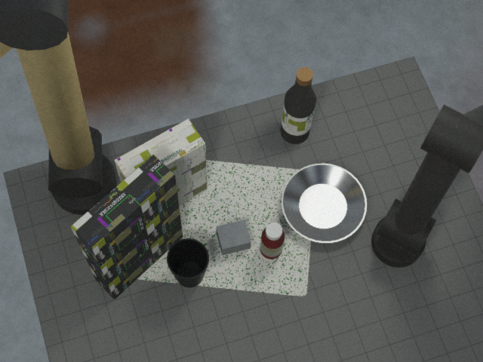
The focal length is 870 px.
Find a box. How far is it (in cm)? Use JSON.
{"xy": [130, 226], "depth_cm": 140.8}
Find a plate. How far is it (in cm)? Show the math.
Position in the image: (324, 203)
Edge pixels: (281, 203), (366, 203)
Size in the image = 366 - 281 = 85 px
True size ≈ 16.5 cm
Depth = focal length · true size / size in the image = 870 · 16.5 / 85 = 168.9 cm
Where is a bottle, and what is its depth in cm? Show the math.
Position in the image: (299, 108)
Edge pixels: (283, 103), (314, 107)
Size in the image = √((314 - 283)² + (107 - 103)²) = 31 px
True size ≈ 5.8 cm
Depth = focal length · true size / size in the image = 870 · 5.8 / 31 = 162.8 cm
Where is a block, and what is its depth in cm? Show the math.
Position in the image: (233, 237)
Edge pixels: (218, 241), (247, 233)
Size in the image = √((247 - 218)² + (241 - 233)²) = 30 px
True size ≈ 5.7 cm
Depth = focal length · true size / size in the image = 870 · 5.7 / 30 = 165.3 cm
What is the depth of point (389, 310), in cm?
162.9
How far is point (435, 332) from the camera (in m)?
1.615
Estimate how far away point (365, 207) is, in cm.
168.3
